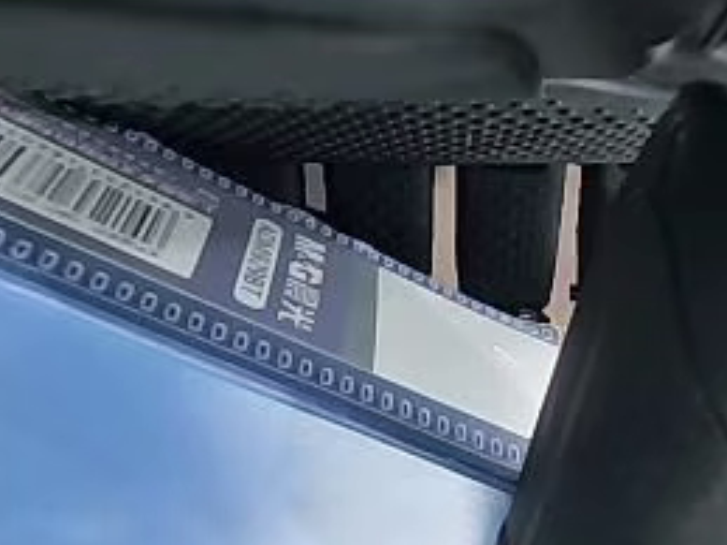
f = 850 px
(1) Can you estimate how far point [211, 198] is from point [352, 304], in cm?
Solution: About 2.1 cm.
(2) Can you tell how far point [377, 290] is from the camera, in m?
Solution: About 0.110 m.
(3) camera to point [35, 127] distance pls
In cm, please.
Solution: About 9.6 cm.
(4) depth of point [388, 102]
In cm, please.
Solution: About 6.9 cm.
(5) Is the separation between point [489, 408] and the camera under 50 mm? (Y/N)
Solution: N.
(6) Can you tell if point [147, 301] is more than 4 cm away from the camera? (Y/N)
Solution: Y.
